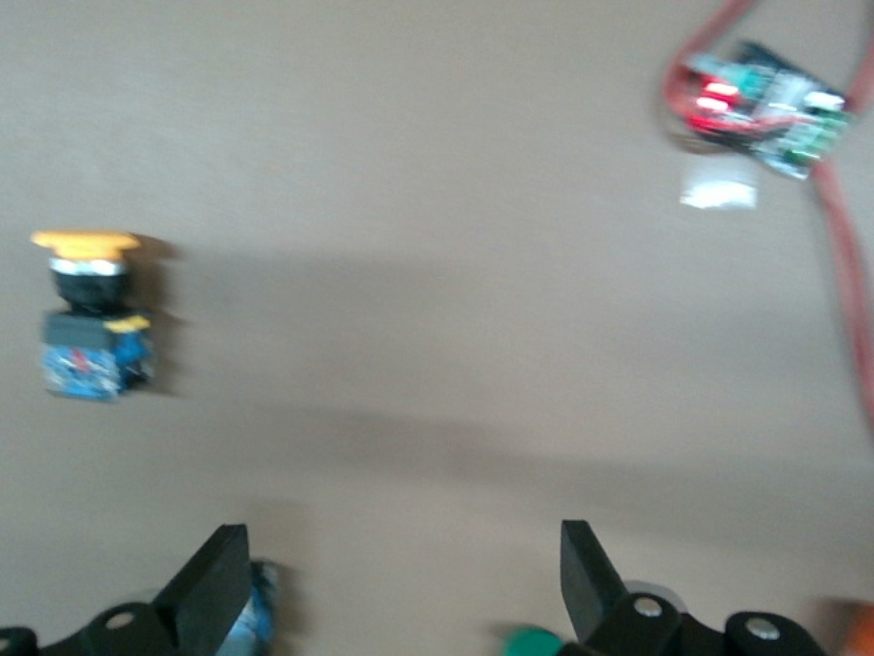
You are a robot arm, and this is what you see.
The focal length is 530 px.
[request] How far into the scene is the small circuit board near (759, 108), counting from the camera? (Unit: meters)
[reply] Looks like 0.211 meters.
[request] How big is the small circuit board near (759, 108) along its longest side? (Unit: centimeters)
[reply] Best guess, 6.6 centimeters.
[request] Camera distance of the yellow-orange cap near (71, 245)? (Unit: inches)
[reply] I'd estimate 9.4 inches.
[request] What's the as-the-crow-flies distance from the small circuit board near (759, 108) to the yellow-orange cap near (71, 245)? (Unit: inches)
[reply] 11.9 inches or so.
